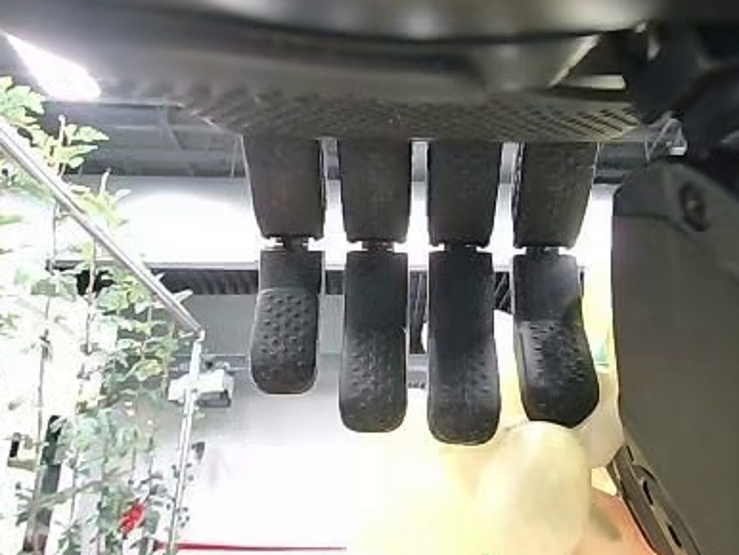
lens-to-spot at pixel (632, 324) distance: 8.0 cm
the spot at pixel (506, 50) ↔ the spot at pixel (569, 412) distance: 8.1 cm
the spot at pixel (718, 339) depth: 6.2 cm
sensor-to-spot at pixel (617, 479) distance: 11.1 cm
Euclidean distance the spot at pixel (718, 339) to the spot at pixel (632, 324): 1.8 cm
